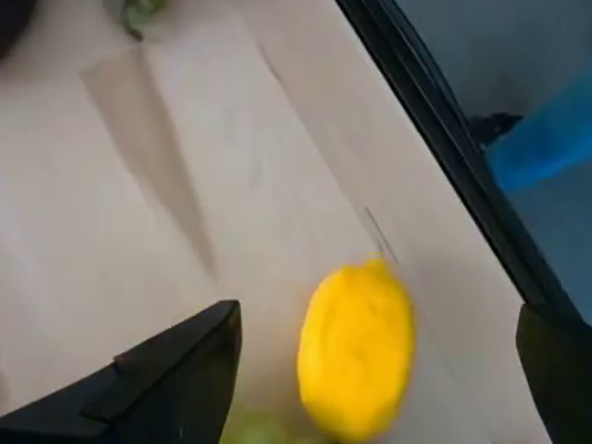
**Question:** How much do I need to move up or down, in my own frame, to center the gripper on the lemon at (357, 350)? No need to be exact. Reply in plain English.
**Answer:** 0.04 m down in the wrist view.

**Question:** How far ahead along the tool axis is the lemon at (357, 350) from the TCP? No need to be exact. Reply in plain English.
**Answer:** Close to 0.06 m.

